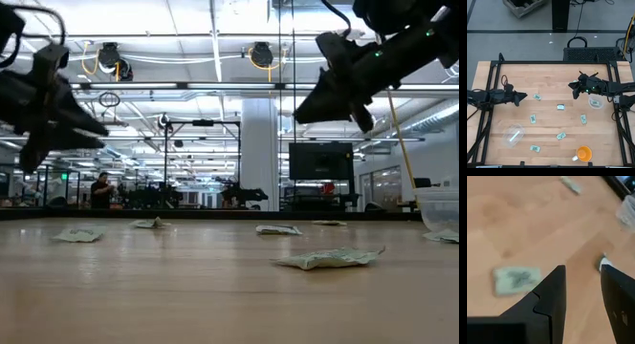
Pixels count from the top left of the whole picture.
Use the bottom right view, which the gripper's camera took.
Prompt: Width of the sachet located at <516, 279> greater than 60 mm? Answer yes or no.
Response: no

